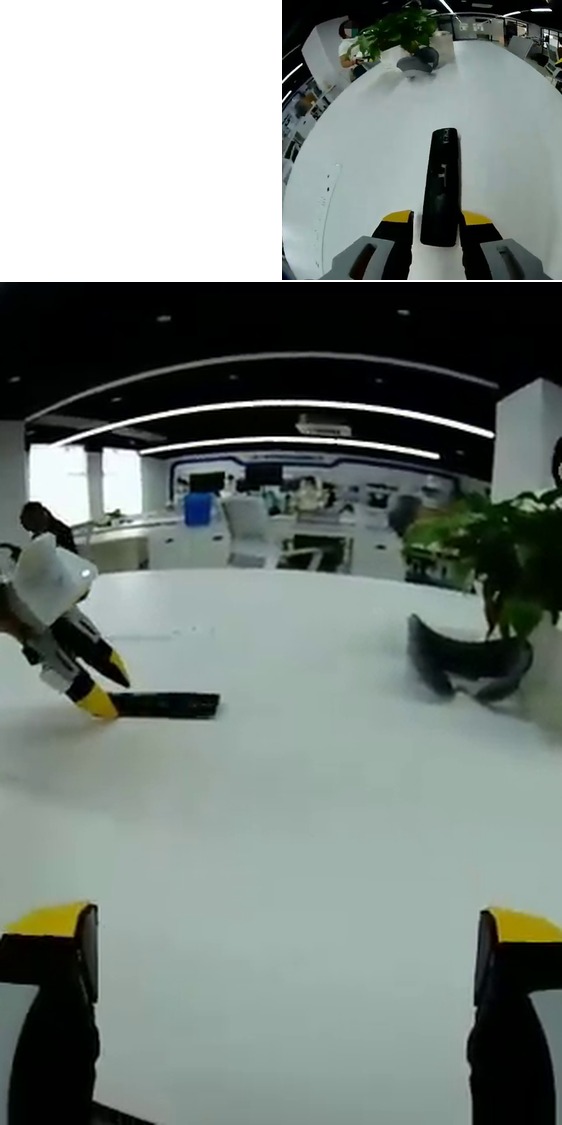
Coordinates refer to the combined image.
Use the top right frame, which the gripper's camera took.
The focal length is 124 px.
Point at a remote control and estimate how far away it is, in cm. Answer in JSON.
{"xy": [440, 186], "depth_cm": 13.9}
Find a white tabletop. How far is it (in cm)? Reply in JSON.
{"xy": [519, 146], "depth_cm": 17.3}
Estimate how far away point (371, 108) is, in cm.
32.2
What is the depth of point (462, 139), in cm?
20.0
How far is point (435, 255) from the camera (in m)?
0.111
